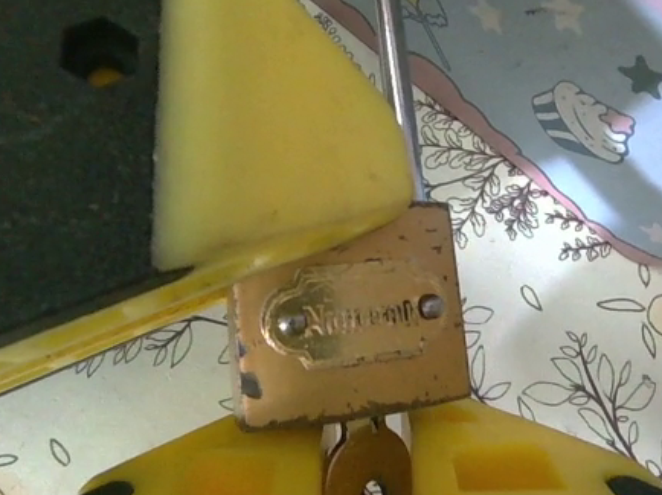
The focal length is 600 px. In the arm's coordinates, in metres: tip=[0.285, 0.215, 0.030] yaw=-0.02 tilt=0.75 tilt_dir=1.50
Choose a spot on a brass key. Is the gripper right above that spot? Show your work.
Brass key: pixel (368, 494)
Spot straight below the gripper: (367, 415)
Error right in the image ≈ -0.001 m
Error up in the image ≈ -0.008 m
Image right, in the arm's axes = (cos(yaw), sin(yaw)) = (cos(-0.02), sin(-0.02)) = (1.000, -0.020)
Image up, in the arm's axes = (-sin(yaw), cos(yaw)) = (0.020, 1.000)
Move = error right · image right + error up · image up = -0.001 · (1.000, -0.020) + (-0.008) · (0.020, 1.000) = (-0.001, -0.008) m
Target = tip + move = (0.285, 0.215) + (-0.001, -0.008) = (0.284, 0.207) m
Distance to move = √((-0.001)² + (-0.008)²) = 0.008 m
Lined up (within 0.02 m)? 0.008 < 0.02, so yes
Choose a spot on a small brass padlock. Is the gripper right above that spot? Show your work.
Small brass padlock: pixel (348, 319)
Spot straight below the gripper: (367, 415)
Error right in the image ≈ -0.003 m
Error up in the image ≈ 0.013 m
Image right, in the arm's axes = (cos(yaw), sin(yaw)) = (cos(-0.02), sin(-0.02)) = (1.000, -0.020)
Image up, in the arm's axes = (-sin(yaw), cos(yaw)) = (0.020, 1.000)
Move = error right · image right + error up · image up = -0.003 · (1.000, -0.020) + 0.013 · (0.020, 1.000) = (-0.003, 0.013) m
Target = tip + move = (0.285, 0.215) + (-0.003, 0.013) = (0.282, 0.228) m
Distance to move = √((-0.003)² + 0.013²) = 0.013 m
Lined up (within 0.02 m)? 0.013 < 0.02, so yes
